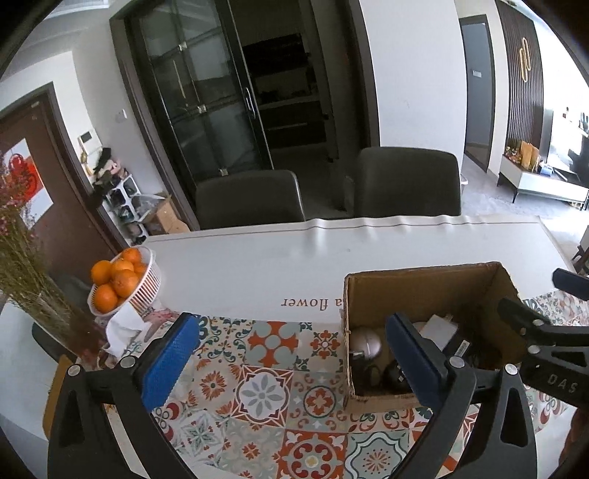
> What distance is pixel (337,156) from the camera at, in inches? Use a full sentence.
The distance from the camera to pixel (337,156) is 59.4 in.
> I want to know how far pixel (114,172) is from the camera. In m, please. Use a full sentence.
Measured from the camera, pixel (114,172) is 1.353 m away.
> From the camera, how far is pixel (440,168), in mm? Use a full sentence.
Pixel (440,168) lies at roughly 595 mm from the camera.
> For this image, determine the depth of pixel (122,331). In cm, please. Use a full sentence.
The camera sees pixel (122,331) at a depth of 31.3 cm.
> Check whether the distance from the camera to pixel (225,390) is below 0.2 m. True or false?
false
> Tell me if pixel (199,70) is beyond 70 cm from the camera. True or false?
true
